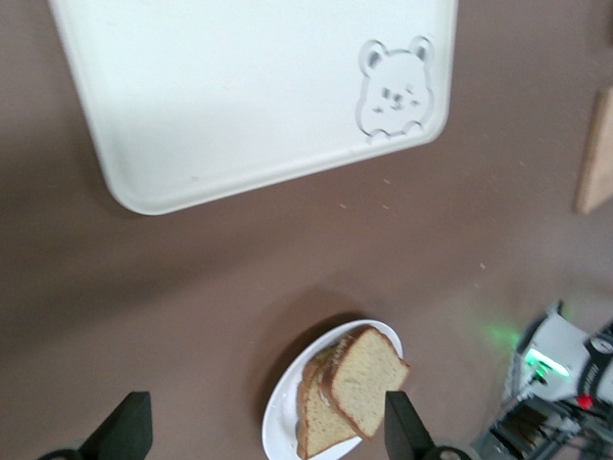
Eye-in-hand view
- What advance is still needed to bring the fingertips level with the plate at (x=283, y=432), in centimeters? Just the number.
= 31.2
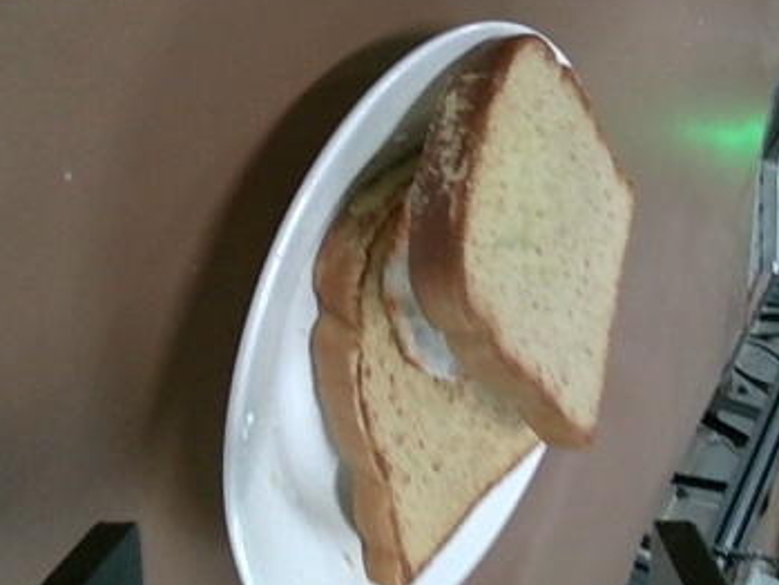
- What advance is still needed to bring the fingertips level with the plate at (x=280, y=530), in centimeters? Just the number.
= 9.5
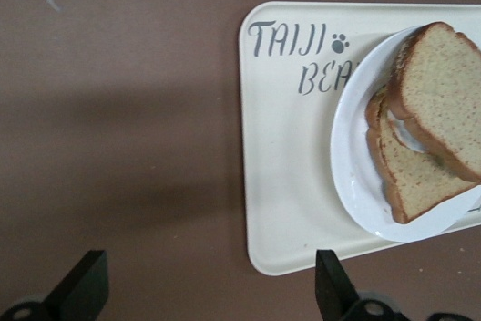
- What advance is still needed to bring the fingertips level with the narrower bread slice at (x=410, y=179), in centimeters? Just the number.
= 20.0
